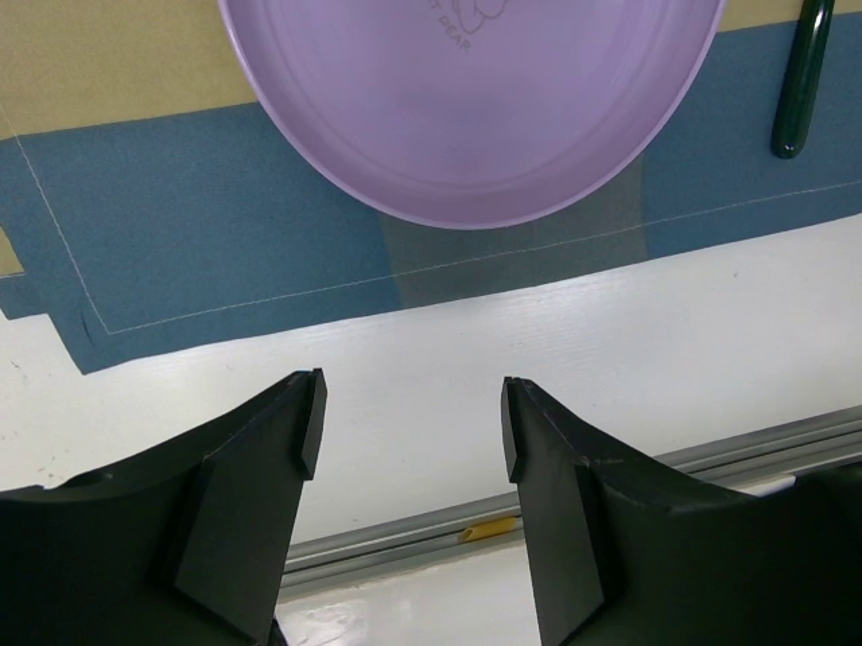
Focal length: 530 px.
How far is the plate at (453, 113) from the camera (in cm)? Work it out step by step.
Real span ≈ 17.0 cm
Opposite edges: (268, 114), (671, 114)
Span in the image = 671 − 268 = 403 px
Distance from the camera = focal length × real span / span in the image = 530 × 17.0 / 403 = 22.4 cm
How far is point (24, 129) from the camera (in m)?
0.21
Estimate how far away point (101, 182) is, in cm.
22.3
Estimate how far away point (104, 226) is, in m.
0.23
